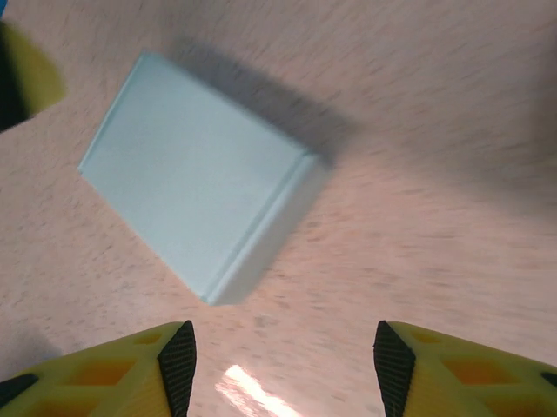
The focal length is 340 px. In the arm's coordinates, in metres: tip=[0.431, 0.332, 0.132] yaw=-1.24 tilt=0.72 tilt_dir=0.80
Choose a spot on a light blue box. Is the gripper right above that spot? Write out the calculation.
Light blue box: at (207, 182)
Where the gripper would land: (357, 302)
Error right in the picture ≈ -0.076 m
Error up in the picture ≈ 0.069 m
Picture right, in the arm's axes = (cos(yaw), sin(yaw)) = (cos(-1.24), sin(-1.24)) = (0.325, -0.946)
Picture up, in the arm's axes = (-sin(yaw), cos(yaw)) = (0.946, 0.325)
Move = error right · picture right + error up · picture up = -0.076 · (0.325, -0.946) + 0.069 · (0.946, 0.325) = (0.041, 0.094) m
Target = tip + move = (0.431, 0.332) + (0.041, 0.094) = (0.472, 0.426) m
Length of the move = √(0.041² + 0.094²) = 0.103 m
Lined up (within 0.02 m)? 0.103 ≥ 0.02, so no
